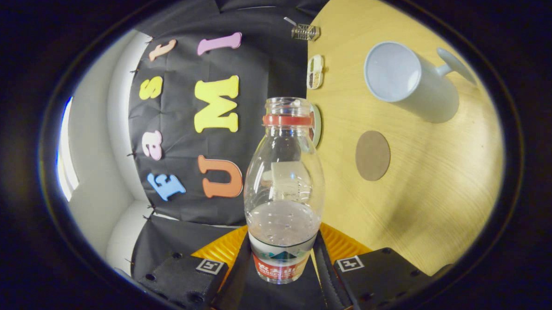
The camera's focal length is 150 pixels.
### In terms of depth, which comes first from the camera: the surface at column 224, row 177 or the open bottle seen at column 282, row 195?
It looks like the open bottle seen at column 282, row 195 is nearer.

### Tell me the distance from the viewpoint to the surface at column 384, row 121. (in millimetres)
Maybe 214 mm.

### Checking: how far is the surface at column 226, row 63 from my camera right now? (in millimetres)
657 mm.

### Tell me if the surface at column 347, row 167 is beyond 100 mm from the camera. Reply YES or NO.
YES

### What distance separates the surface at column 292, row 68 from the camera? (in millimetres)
659 mm, roughly.

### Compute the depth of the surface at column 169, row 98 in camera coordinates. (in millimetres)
Maybe 728 mm.

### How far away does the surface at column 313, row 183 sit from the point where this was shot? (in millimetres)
The surface at column 313, row 183 sits about 91 mm away.

